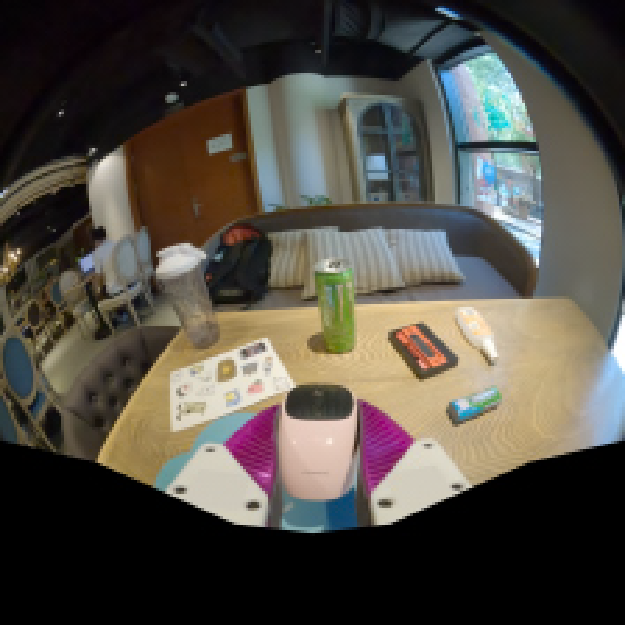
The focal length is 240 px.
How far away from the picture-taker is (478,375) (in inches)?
12.37

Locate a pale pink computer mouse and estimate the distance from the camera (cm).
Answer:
[316,439], 10.9 cm

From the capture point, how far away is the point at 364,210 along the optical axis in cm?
132.4

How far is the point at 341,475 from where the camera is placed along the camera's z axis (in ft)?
0.34

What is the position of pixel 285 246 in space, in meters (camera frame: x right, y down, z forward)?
(-0.151, -0.364, 1.333)

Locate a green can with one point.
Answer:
[336,302]

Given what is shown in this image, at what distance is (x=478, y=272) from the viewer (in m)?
1.03

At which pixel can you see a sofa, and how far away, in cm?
(419, 291), 97.1 cm

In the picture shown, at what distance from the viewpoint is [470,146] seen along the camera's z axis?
1.36 meters

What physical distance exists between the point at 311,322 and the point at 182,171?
3.13 m

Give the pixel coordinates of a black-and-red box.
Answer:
(422, 350)

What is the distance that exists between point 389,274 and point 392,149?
5.717 ft

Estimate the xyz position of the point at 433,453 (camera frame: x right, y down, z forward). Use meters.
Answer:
(0.052, 0.060, 0.081)

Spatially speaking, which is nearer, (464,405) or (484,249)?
(464,405)

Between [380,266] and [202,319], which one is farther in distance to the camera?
[380,266]

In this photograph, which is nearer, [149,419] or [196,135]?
[149,419]

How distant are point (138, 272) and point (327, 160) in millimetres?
2434

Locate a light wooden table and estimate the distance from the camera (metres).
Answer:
(364, 386), 0.346 metres

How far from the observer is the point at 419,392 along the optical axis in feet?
1.04

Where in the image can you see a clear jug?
(188,294)

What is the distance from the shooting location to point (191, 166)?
7.870 feet

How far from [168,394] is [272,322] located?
0.887 feet

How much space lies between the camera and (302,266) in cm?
122.1
